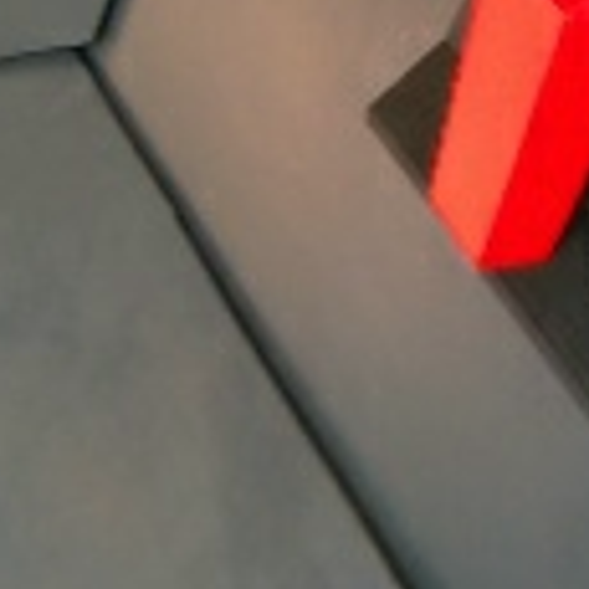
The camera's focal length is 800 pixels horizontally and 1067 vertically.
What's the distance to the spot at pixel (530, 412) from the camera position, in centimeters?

Around 30.6 cm.

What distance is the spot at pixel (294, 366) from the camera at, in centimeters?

Around 38.3 cm.

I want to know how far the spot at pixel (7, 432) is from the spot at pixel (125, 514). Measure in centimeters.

Around 6.6 cm.

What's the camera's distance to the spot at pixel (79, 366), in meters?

Around 0.398 m.

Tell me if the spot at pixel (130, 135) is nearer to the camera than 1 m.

Yes.

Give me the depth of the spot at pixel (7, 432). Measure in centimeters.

Around 39.4 cm.

